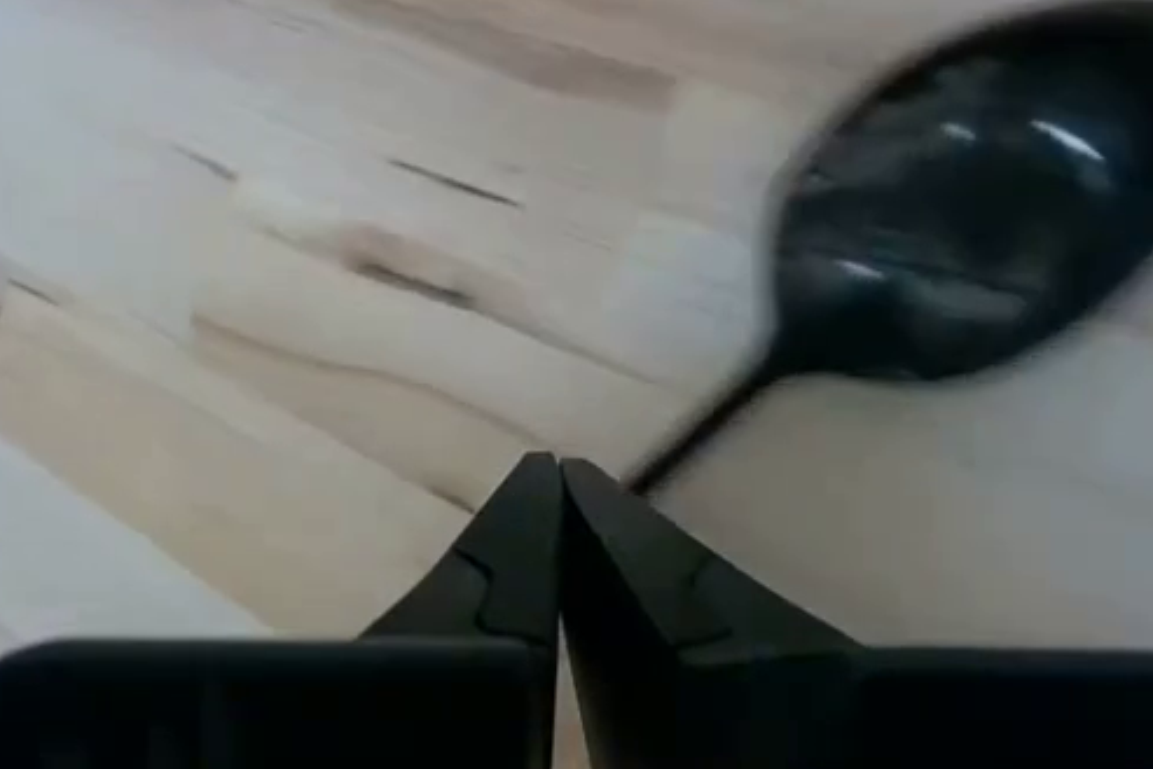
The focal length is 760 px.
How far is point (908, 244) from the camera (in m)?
0.112
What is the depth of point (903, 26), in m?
0.116
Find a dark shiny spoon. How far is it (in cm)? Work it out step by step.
Position in the image: (990, 192)
Endpoints: (839, 122), (979, 367)
Size in the image = sqrt((979 - 839)^2 + (367 - 122)^2) = 282 px
True size: about 4.3 cm
Depth = focal length * true size / size in the image = 760 * 4.3 / 282 = 11.6 cm
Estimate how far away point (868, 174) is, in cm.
11.5
